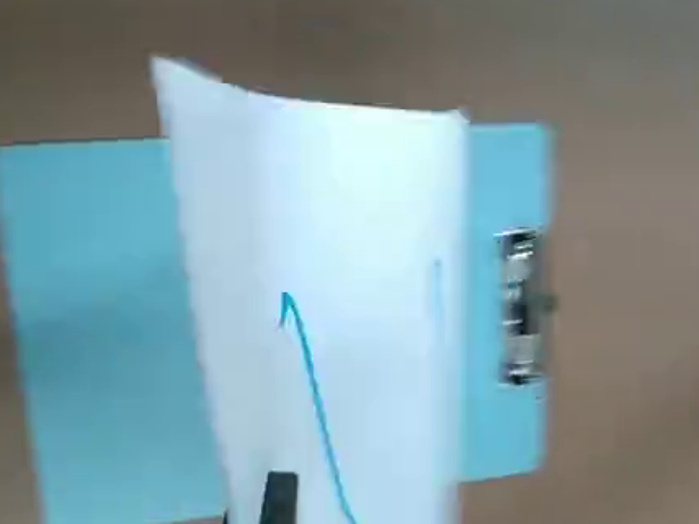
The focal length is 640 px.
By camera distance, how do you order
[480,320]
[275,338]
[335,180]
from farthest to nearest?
[480,320], [335,180], [275,338]

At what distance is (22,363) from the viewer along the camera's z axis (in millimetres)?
329

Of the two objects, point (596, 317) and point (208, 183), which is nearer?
point (208, 183)

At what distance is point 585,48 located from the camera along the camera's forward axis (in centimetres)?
38.9

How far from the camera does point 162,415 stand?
35.2 cm

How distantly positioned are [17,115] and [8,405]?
156mm

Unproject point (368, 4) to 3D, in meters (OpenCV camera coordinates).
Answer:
(0.010, -0.139, 0.353)

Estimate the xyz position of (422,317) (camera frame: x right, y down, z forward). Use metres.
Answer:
(0.031, 0.024, 0.273)

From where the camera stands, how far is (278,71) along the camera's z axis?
1.133ft

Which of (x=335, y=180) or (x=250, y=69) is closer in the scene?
(x=335, y=180)

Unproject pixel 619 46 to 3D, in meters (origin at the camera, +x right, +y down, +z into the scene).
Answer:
(0.159, -0.127, 0.394)

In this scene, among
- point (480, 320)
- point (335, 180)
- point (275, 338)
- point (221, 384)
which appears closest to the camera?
point (221, 384)

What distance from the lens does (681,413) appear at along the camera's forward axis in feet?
1.448

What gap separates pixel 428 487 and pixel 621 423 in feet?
0.514

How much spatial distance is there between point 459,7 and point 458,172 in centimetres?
9.1

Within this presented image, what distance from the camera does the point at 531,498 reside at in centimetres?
42.1

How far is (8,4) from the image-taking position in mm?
308

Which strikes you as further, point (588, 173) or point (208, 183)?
point (588, 173)

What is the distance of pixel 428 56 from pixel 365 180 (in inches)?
6.46

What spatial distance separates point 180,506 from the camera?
362 mm

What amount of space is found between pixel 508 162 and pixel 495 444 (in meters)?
0.177

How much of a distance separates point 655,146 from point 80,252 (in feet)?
1.141

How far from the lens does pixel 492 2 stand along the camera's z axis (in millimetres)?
371
